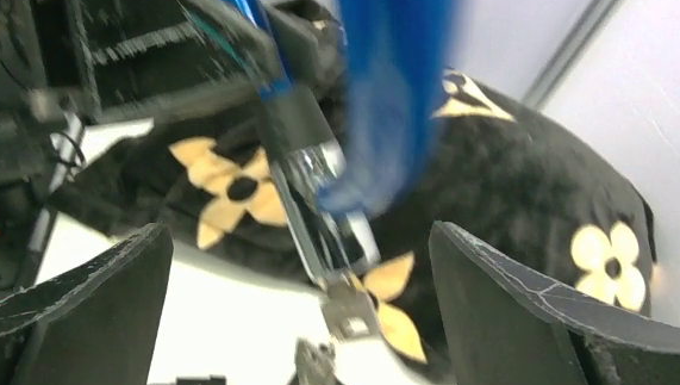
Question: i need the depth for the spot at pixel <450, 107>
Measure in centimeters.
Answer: About 57 cm

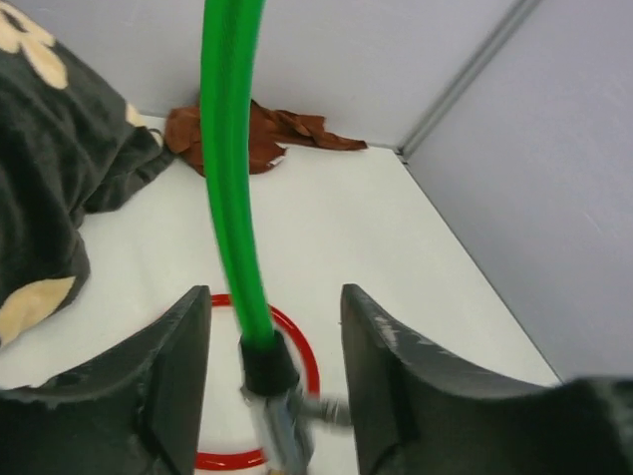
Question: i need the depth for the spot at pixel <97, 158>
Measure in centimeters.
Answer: About 40 cm

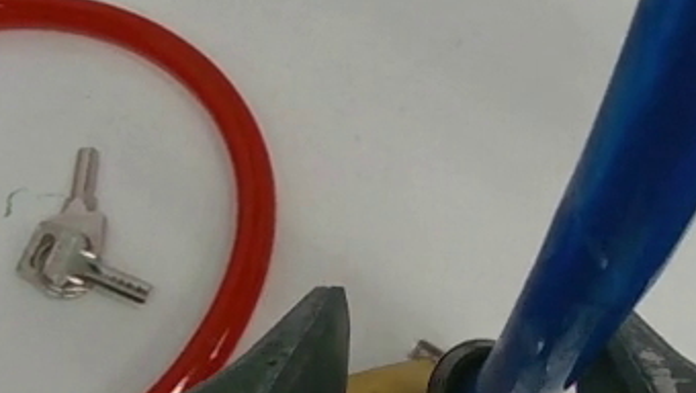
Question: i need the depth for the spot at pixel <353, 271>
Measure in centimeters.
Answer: About 29 cm

